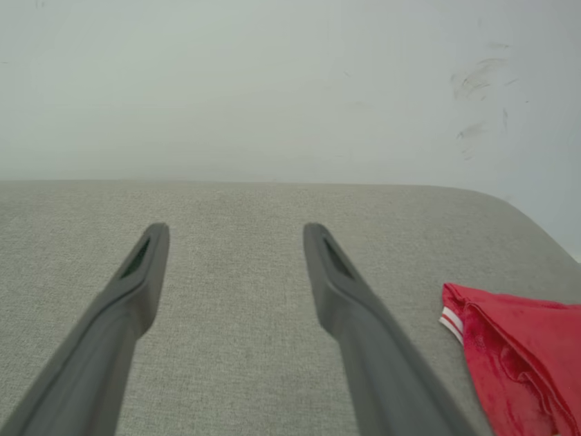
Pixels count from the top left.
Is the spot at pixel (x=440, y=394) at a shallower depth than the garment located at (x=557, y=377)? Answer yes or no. yes
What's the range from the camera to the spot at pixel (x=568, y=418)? Its depth is about 0.214 m.
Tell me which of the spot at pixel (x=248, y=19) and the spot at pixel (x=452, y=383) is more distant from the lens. The spot at pixel (x=248, y=19) is farther.
